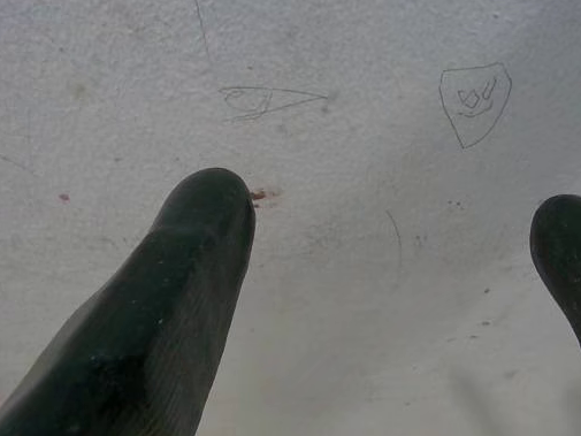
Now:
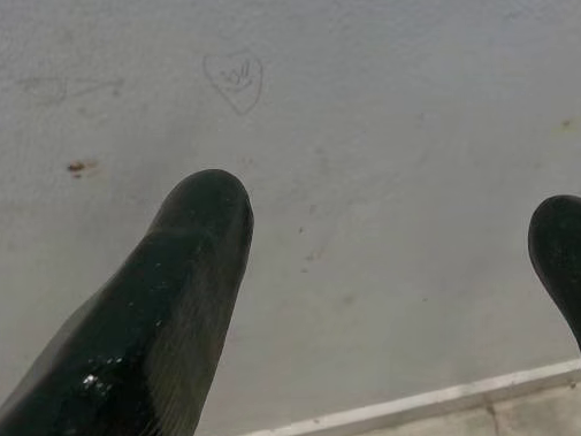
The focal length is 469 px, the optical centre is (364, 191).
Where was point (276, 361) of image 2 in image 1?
[409, 428]
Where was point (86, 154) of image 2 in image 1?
[272, 181]
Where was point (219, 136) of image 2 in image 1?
[430, 171]
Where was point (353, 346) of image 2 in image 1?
[499, 423]
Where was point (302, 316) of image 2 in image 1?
[454, 385]
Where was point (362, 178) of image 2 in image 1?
out of view
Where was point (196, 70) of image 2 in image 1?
[429, 86]
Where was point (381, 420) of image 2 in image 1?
out of view
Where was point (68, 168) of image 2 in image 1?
hidden
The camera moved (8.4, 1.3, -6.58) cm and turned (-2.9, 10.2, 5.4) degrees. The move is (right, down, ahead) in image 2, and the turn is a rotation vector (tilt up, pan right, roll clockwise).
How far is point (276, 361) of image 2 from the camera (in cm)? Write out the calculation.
In image 1: (409, 428)
Lens distortion: small
Corrected for the turn = (409, 428) rotated by (2.9, -10.2, -5.4) degrees = (346, 397)
Shift in x = 346 - 276 = 70 px
Pixels from centre = 346 - 364 = -18 px
Depth = (focal length * move right - pixels from centre * move ahead) / shift = (469 * 8.4 - (-18) * (-6.58)) / 70 = (3939.6 - 118.44) / 70 = 3821.16 / 70 = 54.6 cm
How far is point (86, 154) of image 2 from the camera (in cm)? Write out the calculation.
In image 1: (272, 181)
Lens distortion: small
Corrected for the turn = (272, 181) rotated by (2.9, -10.2, -5.4) degrees = (179, 169)
Shift in x = 179 - 86 = 93 px
Pixels from centre = 179 - 364 = -185 px
Depth = (focal length * move right - pixels from centre * move ahead) / shift = (469 * 8.4 - (-185) * (-6.58)) / 93 = (3939.6 - 1217.3) / 93 = 2722.3 / 93 = 29.3 cm
